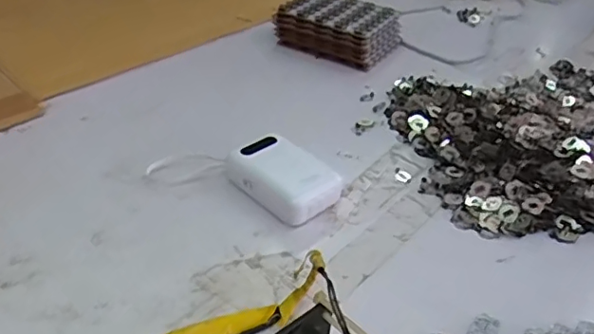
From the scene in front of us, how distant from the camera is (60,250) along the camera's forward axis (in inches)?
19.11

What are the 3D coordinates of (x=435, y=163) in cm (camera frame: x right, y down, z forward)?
(14.7, -0.3, 60.4)

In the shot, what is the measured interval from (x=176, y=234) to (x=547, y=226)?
1.129 ft

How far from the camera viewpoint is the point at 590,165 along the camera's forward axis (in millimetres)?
573

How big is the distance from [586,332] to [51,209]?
0.478 m

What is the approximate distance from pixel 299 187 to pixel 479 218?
174mm

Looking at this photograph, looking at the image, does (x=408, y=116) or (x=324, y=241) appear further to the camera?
(x=408, y=116)

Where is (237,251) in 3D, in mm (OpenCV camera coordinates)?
(-52, 75, 494)

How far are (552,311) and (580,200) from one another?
0.483ft

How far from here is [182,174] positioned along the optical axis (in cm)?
57.4

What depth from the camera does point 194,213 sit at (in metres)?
0.531

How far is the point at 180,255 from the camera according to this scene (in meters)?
0.492

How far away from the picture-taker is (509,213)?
0.539m

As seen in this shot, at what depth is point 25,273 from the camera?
0.460 meters

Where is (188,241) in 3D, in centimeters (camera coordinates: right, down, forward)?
(-9.8, 6.7, 50.6)

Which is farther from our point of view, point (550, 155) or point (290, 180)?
point (550, 155)

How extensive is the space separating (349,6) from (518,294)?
511mm

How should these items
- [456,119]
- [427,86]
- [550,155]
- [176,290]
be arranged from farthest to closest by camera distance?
[427,86]
[456,119]
[550,155]
[176,290]

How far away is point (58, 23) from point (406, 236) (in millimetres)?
709

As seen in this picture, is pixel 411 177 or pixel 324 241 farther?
pixel 411 177

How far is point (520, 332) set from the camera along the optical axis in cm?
43.0

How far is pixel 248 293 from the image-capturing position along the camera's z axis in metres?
0.458

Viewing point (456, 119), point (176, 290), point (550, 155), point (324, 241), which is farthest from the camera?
point (456, 119)
